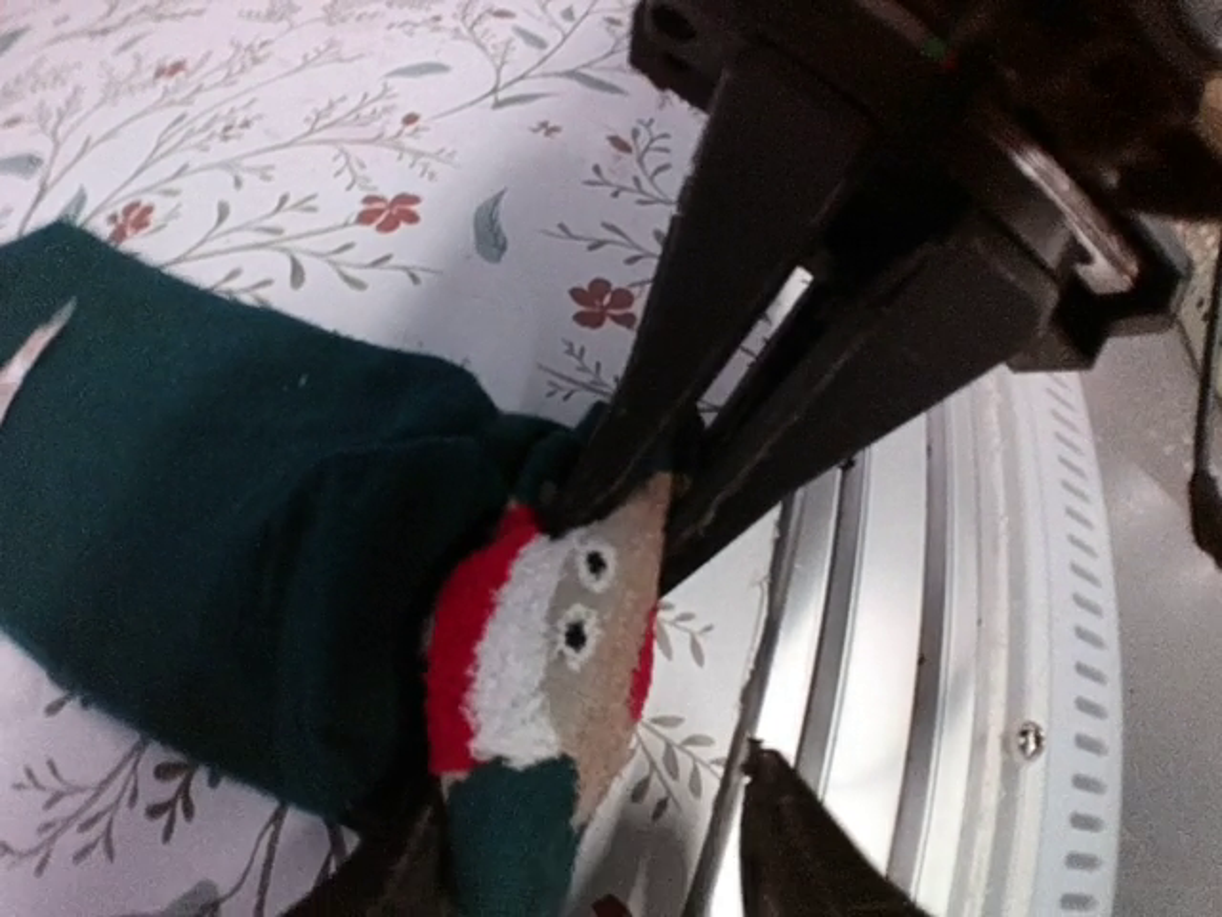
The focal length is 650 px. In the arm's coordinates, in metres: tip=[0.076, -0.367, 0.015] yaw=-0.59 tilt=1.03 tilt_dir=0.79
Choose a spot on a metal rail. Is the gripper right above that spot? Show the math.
Metal rail: at (898, 631)
Where the gripper would land: (607, 779)
Offset right in the picture ≈ 0.075 m
Offset up in the picture ≈ 0.031 m
Picture right, in the arm's axes = (cos(yaw), sin(yaw)) = (cos(-0.59), sin(-0.59)) = (0.831, -0.556)
Picture up, in the arm's axes = (-sin(yaw), cos(yaw)) = (0.556, 0.831)
Move = offset right · picture right + offset up · picture up = 0.075 · (0.831, -0.556) + 0.031 · (0.556, 0.831) = (0.080, -0.016) m
Target = tip + move = (0.076, -0.367) + (0.080, -0.016) = (0.156, -0.383) m
Distance to move = √(0.080² + (-0.016)²) = 0.082 m
Lined up (within 0.02 m)? 0.082 ≥ 0.02, so no
